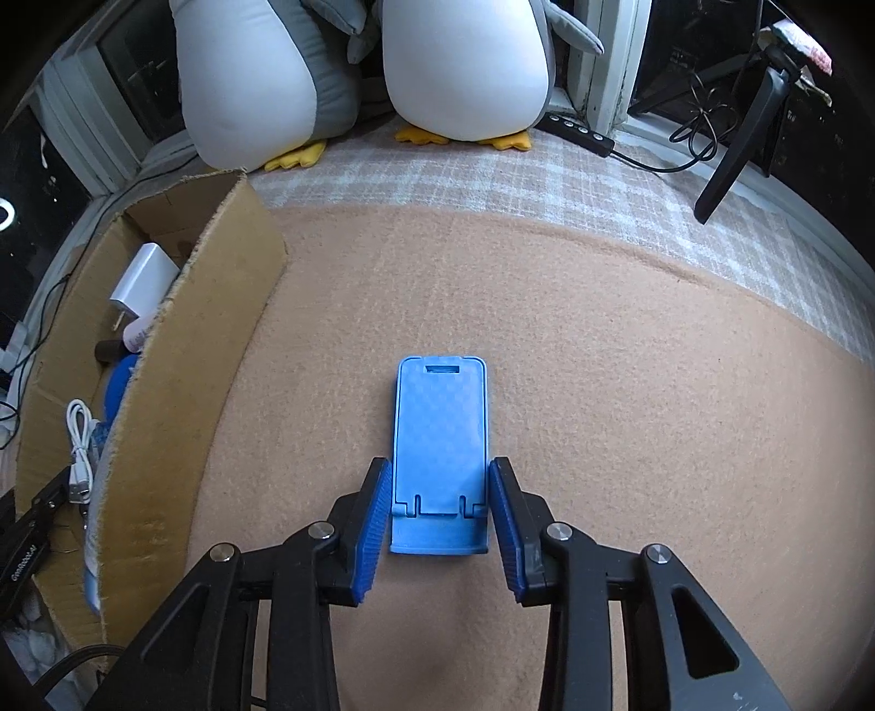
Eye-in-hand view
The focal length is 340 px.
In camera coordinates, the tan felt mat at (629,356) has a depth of 14.3 centimetres.
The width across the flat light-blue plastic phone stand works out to 3.4 centimetres.
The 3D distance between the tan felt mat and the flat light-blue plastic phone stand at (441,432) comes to 9.8 centimetres.
